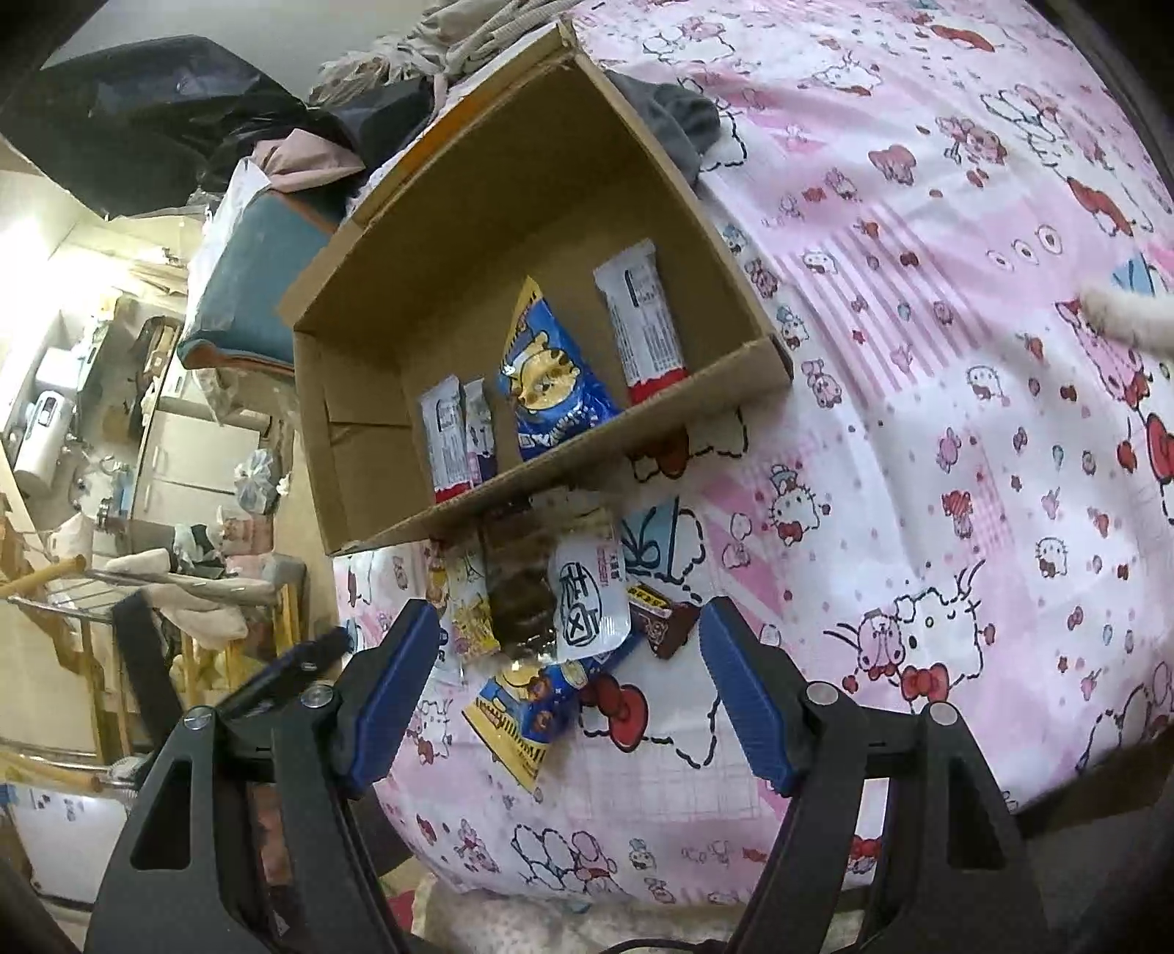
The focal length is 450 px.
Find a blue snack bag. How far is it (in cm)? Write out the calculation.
Pixel: (548, 382)
Edge pixels: (502, 391), (575, 343)
Span in pixels = sqrt((575 - 502)**2 + (391 - 343)**2) = 87 px
Real span ~ 4.9 cm
Depth = focal length * real span / span in pixels = 450 * 4.9 / 87 = 25.3 cm
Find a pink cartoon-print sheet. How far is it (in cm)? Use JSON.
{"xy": [947, 514], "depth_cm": 14.2}
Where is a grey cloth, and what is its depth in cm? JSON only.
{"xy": [682, 120], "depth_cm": 22.9}
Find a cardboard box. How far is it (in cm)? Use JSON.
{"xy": [540, 177], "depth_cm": 23.0}
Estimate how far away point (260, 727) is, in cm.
6.7
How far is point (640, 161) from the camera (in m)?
0.229
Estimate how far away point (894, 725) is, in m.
0.064
